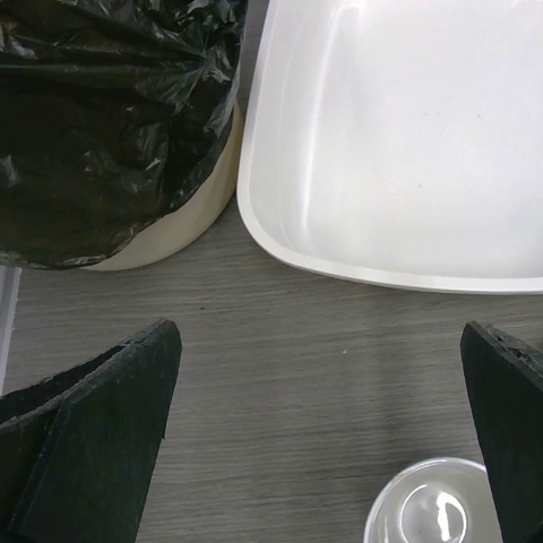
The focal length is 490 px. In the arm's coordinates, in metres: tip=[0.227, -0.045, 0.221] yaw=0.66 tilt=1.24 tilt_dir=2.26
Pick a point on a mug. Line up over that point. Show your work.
Mug: at (429, 509)
Where the gripper would land: (359, 406)
Offset right in the image ≈ 0.044 m
Offset up in the image ≈ -0.066 m
Image right, in the arm's axes = (cos(yaw), sin(yaw)) = (cos(0.66), sin(0.66)) = (0.790, 0.613)
Image up, in the arm's axes = (-sin(yaw), cos(yaw)) = (-0.613, 0.790)
Move = offset right × image right + offset up × image up = 0.044 × (0.790, 0.613) + (-0.066) × (-0.613, 0.790) = (0.075, -0.025) m
Goal = tip + move = (0.227, -0.045) + (0.075, -0.025) = (0.302, -0.070) m
Length of the move = √(0.075² + (-0.025)²) = 0.079 m
Lined up before moving (within 0.02 m)? 0.079 ≥ 0.02, so no
